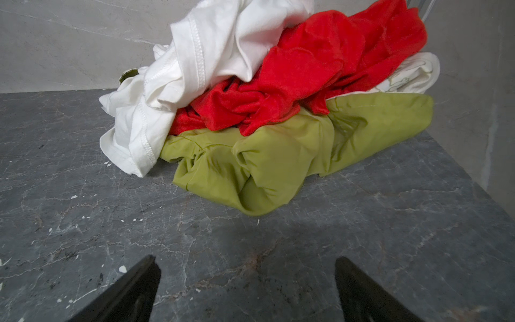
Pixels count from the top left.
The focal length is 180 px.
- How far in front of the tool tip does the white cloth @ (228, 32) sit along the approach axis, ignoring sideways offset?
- 11.6 centimetres
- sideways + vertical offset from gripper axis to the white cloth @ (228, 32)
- Left 1.3 centimetres / up 10.9 centimetres
